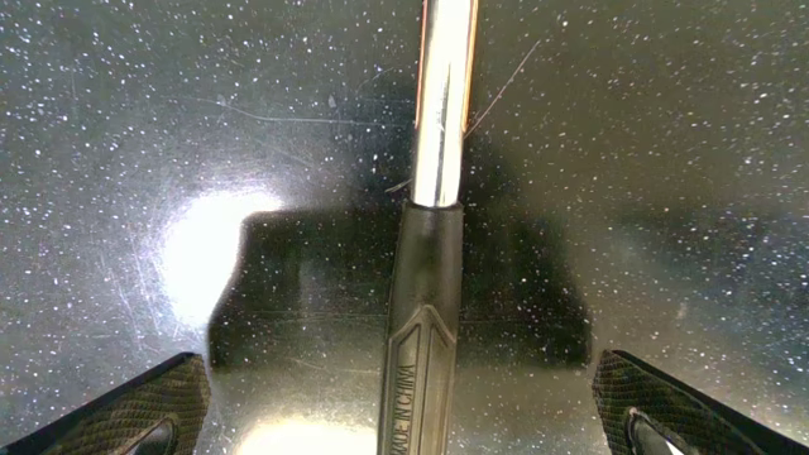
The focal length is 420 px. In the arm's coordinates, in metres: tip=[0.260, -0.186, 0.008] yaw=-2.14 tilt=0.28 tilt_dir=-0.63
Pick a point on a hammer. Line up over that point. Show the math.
Hammer: at (427, 291)
Where the gripper would land: (403, 357)
Error right in the image ≈ 0.005 m
Error up in the image ≈ 0.021 m
Image right, in the arm's axes = (cos(yaw), sin(yaw)) = (cos(-2.14), sin(-2.14)) = (-0.539, -0.842)
Image up, in the arm's axes = (-sin(yaw), cos(yaw)) = (0.842, -0.539)
Move = error right × image right + error up × image up = 0.005 × (-0.539, -0.842) + 0.021 × (0.842, -0.539) = (0.015, -0.016) m
Goal = tip + move = (0.260, -0.186) + (0.015, -0.016) = (0.275, -0.202) m
Distance to move = √(0.015² + (-0.016)²) = 0.022 m
Lined up before the move (within 0.02 m)? 0.022 ≥ 0.02, so no
